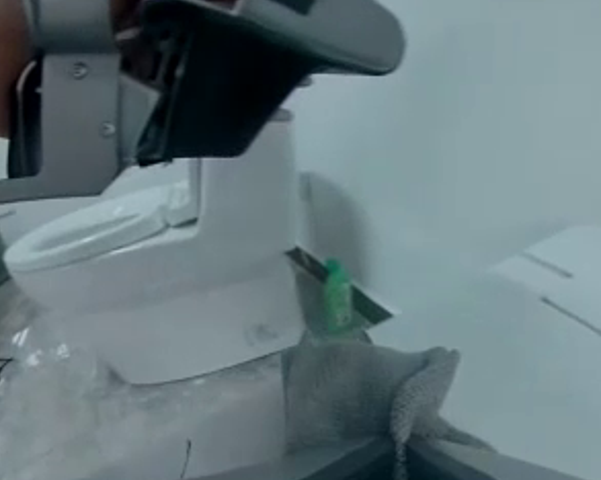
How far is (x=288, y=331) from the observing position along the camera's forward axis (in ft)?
2.866

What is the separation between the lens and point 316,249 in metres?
1.219

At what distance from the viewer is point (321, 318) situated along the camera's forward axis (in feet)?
3.148

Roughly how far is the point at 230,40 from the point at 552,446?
0.723ft

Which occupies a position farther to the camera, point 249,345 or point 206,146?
point 249,345

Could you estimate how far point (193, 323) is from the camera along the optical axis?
79.8 cm

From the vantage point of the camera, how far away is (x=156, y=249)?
669 millimetres

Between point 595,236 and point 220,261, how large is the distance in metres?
0.684

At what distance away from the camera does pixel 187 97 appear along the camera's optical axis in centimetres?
14.5

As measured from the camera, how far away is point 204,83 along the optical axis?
142 mm

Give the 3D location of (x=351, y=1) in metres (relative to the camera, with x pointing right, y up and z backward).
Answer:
(0.014, 0.094, -0.109)

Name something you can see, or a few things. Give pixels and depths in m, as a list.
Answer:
- cloth (353, 388): 0.113 m

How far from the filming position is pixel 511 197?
1.413 feet

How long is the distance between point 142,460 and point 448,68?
1025 mm

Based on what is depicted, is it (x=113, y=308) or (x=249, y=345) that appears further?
(x=249, y=345)

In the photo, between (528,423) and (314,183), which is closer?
(528,423)

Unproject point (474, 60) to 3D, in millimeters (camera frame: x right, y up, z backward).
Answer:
(269, 315, -438)

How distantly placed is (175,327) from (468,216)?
2.418 feet
